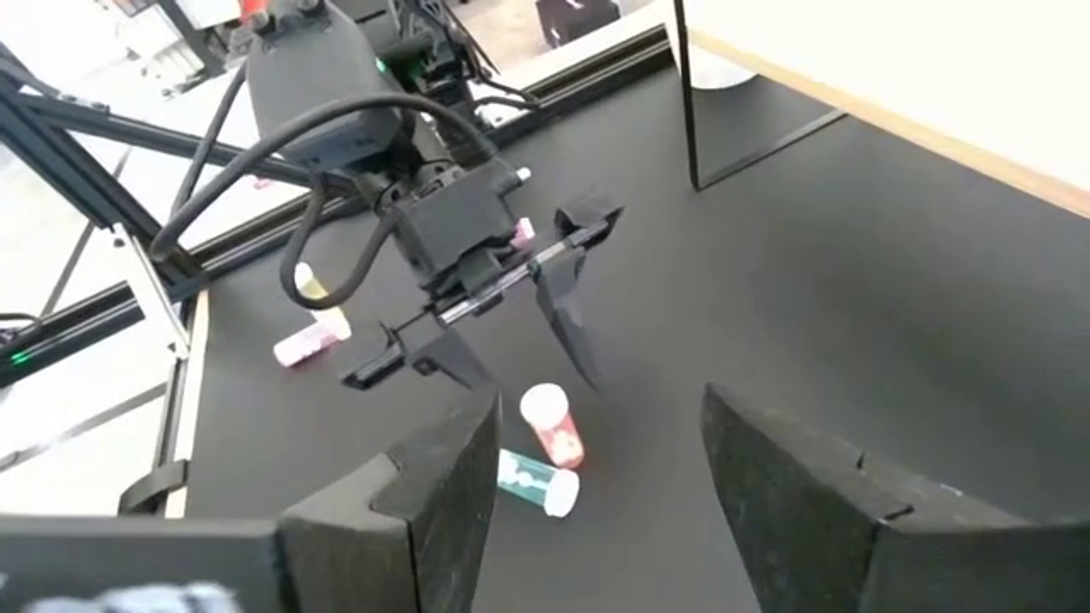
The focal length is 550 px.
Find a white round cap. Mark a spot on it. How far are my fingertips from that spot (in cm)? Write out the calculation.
Where the fingertips would meet: at (601, 403), depth: about 10.9 cm
White round cap: at (542, 407), depth: about 31.3 cm
Ahead = object depth - fingertip depth = 31.3 - 10.9 = 20.4 cm
Right of the fingertips: about -1.3 cm
Down from the fingertips: about 3.7 cm
Total distance = sqrt(ahead^2 + right^2 + down^2) = sqrt(20.4^2 + (-1.3)^2 + 3.7^2) = 20.8 cm
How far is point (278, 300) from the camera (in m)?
0.570
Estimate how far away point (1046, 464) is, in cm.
27.6
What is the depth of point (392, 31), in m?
0.331
